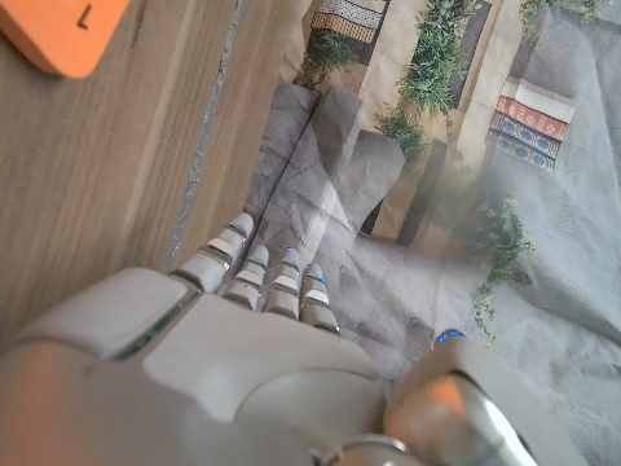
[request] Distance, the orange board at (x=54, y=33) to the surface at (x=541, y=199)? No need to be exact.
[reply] My estimate is 27 inches.
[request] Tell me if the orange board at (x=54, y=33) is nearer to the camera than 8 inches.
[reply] Yes
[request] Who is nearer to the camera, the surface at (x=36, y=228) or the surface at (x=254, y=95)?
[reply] Closer: the surface at (x=36, y=228)
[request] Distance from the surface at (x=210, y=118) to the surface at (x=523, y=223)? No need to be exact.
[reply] Estimated: 22 inches.
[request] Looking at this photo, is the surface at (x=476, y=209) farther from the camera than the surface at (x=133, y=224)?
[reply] Yes
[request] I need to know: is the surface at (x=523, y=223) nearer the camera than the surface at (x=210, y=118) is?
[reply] No
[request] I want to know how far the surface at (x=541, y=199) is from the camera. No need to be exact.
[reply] 22 inches from the camera.
